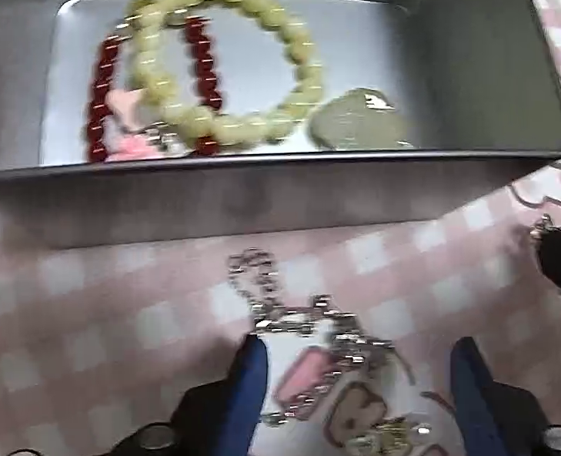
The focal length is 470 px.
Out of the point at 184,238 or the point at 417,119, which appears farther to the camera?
the point at 417,119

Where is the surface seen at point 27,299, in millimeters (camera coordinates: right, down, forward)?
(-81, 22, 133)

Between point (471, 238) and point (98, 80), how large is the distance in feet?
0.474

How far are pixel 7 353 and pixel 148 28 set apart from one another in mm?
112

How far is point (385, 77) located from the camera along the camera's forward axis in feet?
0.563

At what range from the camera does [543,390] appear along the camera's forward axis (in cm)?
15.9

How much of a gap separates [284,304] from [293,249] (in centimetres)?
1.8

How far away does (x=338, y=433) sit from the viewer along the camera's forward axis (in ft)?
0.467

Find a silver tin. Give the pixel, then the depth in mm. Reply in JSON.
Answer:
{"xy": [266, 176], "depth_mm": 93}

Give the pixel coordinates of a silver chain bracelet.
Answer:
[312,326]

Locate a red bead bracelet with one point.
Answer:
(98, 103)

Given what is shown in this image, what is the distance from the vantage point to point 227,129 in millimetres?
145

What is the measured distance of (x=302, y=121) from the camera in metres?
0.160

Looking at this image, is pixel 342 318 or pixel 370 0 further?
pixel 370 0

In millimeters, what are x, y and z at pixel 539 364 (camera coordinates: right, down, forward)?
(101, 55, 161)

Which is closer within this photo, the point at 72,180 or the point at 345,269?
the point at 72,180

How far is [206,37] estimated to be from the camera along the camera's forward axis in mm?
155

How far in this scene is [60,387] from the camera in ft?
0.425

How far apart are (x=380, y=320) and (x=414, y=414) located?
3.5cm

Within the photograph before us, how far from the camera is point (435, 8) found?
16.2 cm

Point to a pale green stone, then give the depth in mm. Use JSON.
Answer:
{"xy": [358, 119], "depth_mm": 159}
